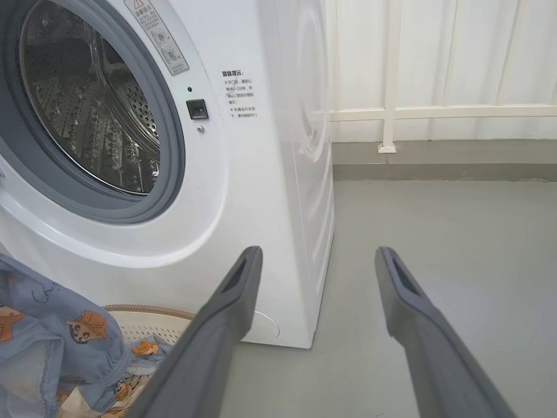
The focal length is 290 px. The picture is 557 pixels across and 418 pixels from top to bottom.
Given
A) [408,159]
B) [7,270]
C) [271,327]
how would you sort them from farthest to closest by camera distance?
[408,159] > [271,327] > [7,270]

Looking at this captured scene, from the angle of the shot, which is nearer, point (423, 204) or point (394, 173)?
point (423, 204)

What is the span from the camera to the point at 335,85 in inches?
42.36

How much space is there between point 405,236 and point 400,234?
1.7 cm

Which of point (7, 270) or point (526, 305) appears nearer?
point (7, 270)

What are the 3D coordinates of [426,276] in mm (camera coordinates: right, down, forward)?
(351, 161, 655)

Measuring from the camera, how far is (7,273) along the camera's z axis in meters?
0.277

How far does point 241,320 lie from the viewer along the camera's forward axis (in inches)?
3.34

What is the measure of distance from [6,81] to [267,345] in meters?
0.604

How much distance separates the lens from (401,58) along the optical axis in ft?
3.261

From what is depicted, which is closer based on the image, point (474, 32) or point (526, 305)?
point (526, 305)

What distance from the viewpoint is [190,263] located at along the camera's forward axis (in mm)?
464

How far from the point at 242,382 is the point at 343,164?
2.720 ft

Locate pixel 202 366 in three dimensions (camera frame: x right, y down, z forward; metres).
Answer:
(-0.016, 0.034, 0.064)

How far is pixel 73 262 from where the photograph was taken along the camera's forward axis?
54.1cm

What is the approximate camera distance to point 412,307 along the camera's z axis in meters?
0.075

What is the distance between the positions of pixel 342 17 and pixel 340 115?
0.326 m

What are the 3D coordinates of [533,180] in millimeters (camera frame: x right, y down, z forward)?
(907, -101, 925)

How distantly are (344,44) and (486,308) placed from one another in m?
0.933

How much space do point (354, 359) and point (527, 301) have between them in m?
0.393

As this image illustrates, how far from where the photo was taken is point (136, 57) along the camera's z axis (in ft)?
1.042

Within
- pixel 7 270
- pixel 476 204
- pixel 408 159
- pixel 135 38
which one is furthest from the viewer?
pixel 408 159

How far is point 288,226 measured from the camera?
14.60 inches
